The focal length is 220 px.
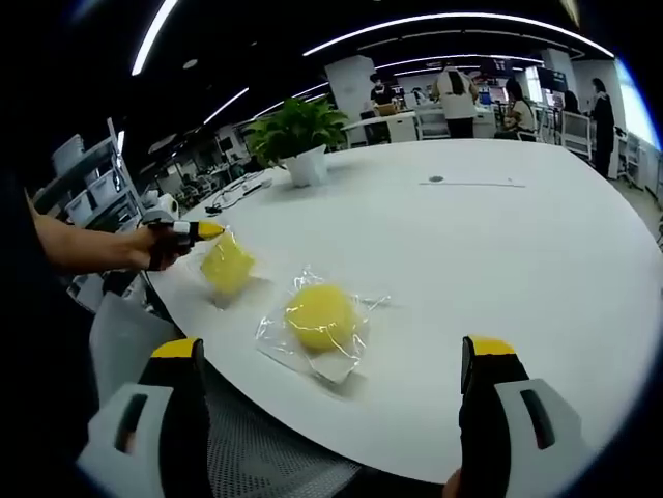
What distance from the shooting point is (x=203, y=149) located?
4.874 metres

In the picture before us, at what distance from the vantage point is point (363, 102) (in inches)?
175.18

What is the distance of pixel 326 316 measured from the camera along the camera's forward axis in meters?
0.223

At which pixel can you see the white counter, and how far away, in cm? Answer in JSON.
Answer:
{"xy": [496, 239], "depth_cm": 28.1}

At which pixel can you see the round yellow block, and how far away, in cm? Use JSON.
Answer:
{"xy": [320, 316], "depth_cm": 22.6}

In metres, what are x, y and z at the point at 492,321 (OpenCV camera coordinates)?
(0.178, 0.085, 0.185)

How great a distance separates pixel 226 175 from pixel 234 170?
10.67 inches

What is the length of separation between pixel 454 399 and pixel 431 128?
3.439 m

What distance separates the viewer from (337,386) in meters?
0.189

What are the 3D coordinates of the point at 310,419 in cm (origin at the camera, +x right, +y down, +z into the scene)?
(-2.2, 17.1, 16.3)

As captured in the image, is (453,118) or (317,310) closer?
(317,310)

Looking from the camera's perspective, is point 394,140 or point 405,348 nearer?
point 405,348

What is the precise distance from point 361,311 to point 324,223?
0.278 m

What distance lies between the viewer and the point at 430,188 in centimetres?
50.0

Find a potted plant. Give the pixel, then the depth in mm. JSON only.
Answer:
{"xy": [296, 134], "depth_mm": 629}

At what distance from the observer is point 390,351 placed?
0.680ft

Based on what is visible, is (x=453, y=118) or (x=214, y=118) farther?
(x=214, y=118)

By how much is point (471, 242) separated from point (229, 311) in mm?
421

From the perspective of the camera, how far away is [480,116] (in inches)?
79.38

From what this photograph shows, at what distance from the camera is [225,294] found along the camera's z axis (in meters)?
0.385
